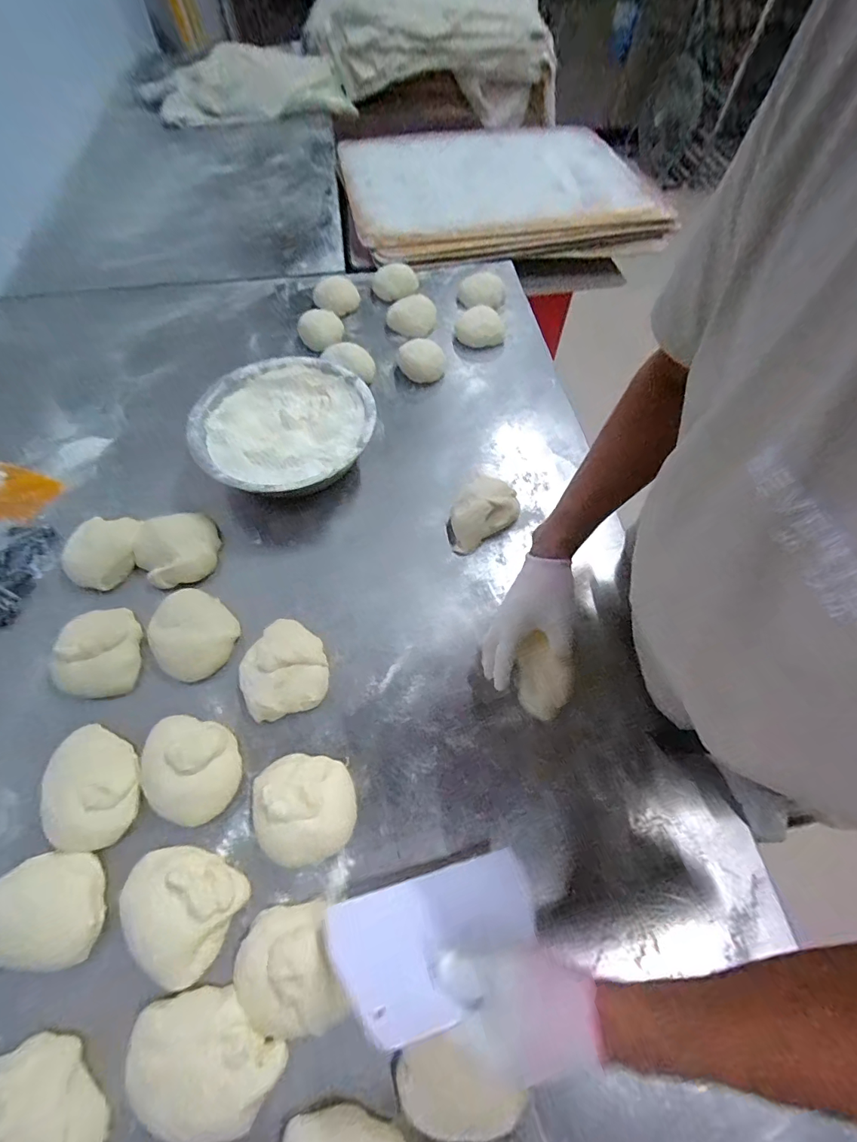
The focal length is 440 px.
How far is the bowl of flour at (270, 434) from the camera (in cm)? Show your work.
Edges: (186, 426), (375, 426)
True size: about 31.6 cm
Size in the image = 375 - 186 = 189 px
Depth = focal length * true size / size in the image = 440 * 31.6 / 189 = 73.6 cm
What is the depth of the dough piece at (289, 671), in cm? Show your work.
Edges: (281, 619), (281, 719)
True size: about 13.2 cm
Size in the image = 719 - 619 = 100 px
Depth = focal length * true size / size in the image = 440 * 13.2 / 100 = 58.1 cm
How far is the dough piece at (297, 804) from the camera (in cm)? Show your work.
Edges: (304, 754), (304, 867)
True size: about 12.9 cm
Size in the image = 867 - 754 = 113 px
Depth = focal length * true size / size in the image = 440 * 12.9 / 113 = 50.2 cm
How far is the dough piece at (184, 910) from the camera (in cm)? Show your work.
Edges: (219, 854), (150, 979)
True size: about 14.7 cm
Size in the image = sqrt((219 - 150)^2 + (979 - 854)^2) = 143 px
Depth = focal length * true size / size in the image = 440 * 14.7 / 143 = 45.2 cm
